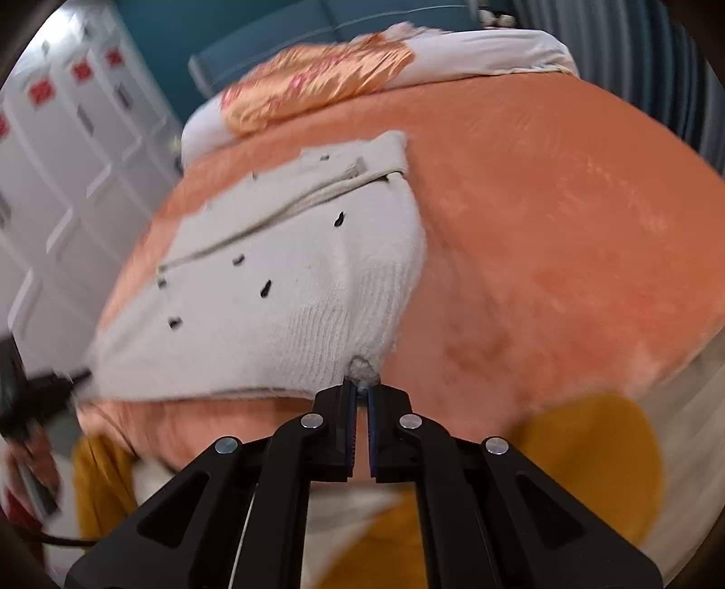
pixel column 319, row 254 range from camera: 30.0 centimetres
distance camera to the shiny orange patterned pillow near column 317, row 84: 76.2 centimetres
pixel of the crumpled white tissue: crumpled white tissue not found
